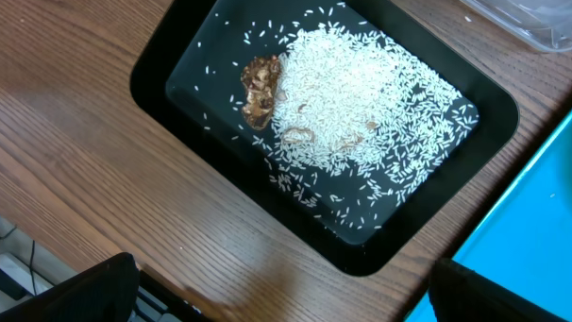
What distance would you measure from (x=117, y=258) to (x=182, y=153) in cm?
23.5

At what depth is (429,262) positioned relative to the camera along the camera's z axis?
286mm

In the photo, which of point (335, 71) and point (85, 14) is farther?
point (85, 14)

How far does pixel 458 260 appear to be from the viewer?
27.4cm

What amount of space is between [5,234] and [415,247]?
77.59 inches

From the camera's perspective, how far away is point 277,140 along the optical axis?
286 mm

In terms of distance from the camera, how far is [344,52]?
262 mm

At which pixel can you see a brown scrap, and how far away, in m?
(259, 89), 0.259 m

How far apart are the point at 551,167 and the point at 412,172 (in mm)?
110

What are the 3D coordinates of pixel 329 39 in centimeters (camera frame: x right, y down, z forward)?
(3.8, -10.4, 26.3)

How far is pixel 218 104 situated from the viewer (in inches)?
11.48

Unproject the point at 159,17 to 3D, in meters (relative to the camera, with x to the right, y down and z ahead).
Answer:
(-0.120, -0.137, 0.290)

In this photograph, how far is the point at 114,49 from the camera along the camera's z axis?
304mm

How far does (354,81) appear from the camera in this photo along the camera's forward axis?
265 mm

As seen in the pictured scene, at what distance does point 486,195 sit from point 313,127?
6.41 inches

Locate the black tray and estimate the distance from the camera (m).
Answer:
(161,76), 0.288 m

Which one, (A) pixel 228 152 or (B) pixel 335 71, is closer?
(B) pixel 335 71

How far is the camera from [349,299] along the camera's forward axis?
1.008 feet

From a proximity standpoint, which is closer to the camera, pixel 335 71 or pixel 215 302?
pixel 335 71
